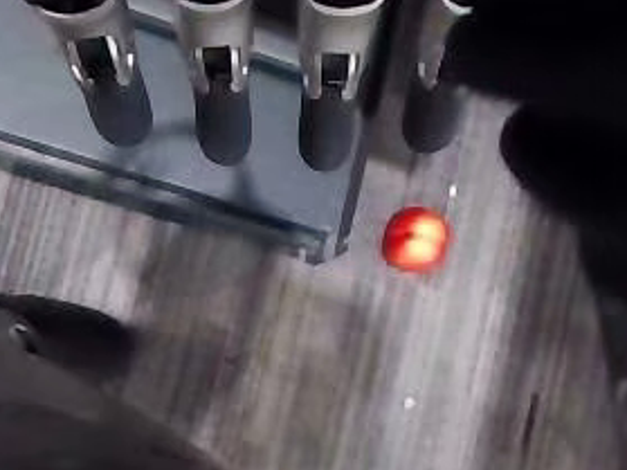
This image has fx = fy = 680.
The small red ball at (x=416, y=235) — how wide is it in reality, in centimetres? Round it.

Probably around 5 centimeters.

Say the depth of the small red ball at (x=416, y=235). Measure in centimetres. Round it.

54 centimeters, roughly.

